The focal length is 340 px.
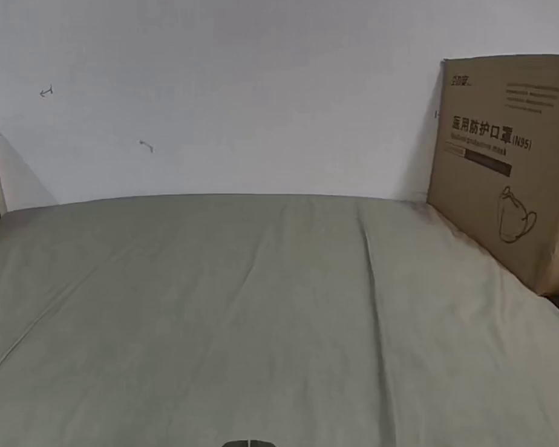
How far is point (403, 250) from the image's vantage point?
71.3 cm

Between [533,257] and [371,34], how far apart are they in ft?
2.504

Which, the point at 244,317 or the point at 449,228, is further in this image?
the point at 449,228

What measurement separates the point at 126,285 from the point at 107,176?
2.142ft

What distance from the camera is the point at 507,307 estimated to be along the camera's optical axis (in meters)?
0.523

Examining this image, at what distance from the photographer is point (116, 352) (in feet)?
1.221

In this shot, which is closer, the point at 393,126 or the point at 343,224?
the point at 343,224

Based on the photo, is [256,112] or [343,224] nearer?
[343,224]

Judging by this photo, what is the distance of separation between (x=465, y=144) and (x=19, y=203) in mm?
1487

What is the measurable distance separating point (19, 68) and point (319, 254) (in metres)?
1.132

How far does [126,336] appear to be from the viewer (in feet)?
1.324

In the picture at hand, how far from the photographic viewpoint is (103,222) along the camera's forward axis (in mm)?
824

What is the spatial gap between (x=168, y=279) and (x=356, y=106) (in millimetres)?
785

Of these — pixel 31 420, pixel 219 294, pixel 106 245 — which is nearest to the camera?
pixel 31 420

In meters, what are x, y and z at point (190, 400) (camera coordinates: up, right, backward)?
(-0.181, -0.091, -0.312)

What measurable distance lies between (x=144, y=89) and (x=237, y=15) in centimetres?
35.3

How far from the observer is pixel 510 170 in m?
0.709

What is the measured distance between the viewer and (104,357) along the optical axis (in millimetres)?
362

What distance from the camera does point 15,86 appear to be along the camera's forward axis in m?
0.892

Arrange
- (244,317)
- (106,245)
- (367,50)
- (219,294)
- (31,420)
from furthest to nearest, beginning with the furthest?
1. (367,50)
2. (106,245)
3. (219,294)
4. (244,317)
5. (31,420)

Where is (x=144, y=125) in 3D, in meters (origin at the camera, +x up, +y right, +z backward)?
(0.319, -0.408, -1.000)

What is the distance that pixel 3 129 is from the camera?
36.80 inches

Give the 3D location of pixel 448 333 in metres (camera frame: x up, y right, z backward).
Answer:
(-0.148, 0.249, -0.444)
